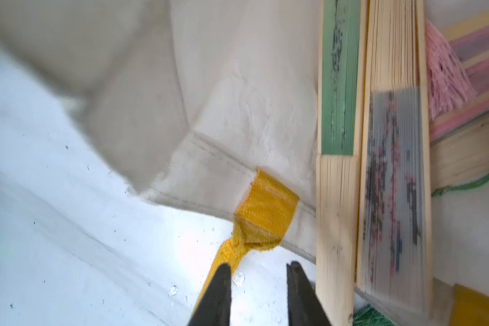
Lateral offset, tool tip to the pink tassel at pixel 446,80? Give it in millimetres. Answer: Right: 96 millimetres
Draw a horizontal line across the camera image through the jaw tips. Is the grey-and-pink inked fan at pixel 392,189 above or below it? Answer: Above
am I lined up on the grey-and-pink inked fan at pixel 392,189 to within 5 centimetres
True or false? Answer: False
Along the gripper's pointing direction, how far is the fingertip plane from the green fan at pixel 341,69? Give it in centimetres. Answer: 7.3 centimetres
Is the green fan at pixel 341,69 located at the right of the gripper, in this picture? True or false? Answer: True
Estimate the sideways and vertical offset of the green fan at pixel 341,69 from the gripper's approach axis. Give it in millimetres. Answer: Right: 43 millimetres, up: 58 millimetres
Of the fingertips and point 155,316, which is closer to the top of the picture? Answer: The fingertips
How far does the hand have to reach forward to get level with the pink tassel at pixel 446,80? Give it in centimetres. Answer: 6.5 centimetres
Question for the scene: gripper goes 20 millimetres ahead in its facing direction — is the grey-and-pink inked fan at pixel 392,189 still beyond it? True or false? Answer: True
